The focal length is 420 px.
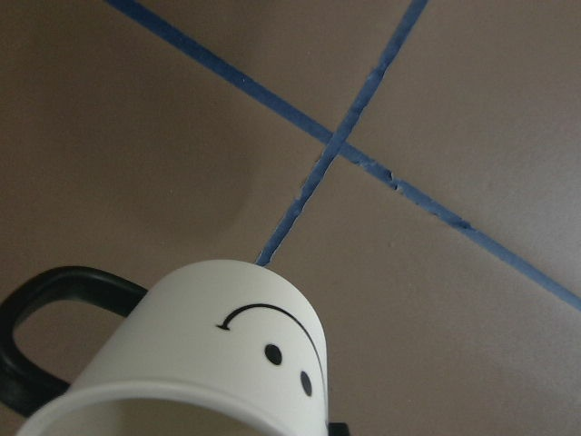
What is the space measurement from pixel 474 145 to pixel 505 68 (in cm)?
5.8

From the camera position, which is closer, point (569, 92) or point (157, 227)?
point (157, 227)

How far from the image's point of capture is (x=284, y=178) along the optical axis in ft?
0.95

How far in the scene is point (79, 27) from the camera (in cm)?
24.2

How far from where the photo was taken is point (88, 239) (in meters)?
0.27

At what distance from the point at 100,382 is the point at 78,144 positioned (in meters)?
0.20

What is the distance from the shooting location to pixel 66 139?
0.837ft

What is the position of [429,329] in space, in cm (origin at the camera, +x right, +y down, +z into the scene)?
(11.5, 9.0, 34.8)

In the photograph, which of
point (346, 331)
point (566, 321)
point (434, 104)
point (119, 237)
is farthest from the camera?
point (566, 321)

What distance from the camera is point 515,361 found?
1.235 ft

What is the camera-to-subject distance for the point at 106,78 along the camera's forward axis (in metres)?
0.25

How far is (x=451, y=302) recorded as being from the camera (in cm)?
34.6

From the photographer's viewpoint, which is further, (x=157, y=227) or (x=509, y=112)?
(x=509, y=112)

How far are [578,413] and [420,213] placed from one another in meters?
0.28

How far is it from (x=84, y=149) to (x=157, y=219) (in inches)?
2.40

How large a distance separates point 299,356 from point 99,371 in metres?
0.06

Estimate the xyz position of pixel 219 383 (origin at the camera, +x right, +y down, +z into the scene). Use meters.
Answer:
(-0.018, 0.041, 0.105)

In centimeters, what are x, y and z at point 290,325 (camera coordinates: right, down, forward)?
(0.0, 3.7, 14.6)

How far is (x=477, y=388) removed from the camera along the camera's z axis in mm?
375

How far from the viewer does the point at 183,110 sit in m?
0.27

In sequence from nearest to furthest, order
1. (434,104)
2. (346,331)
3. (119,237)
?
1. (119,237)
2. (434,104)
3. (346,331)

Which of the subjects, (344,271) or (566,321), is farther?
(566,321)

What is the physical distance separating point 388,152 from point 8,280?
0.27 metres
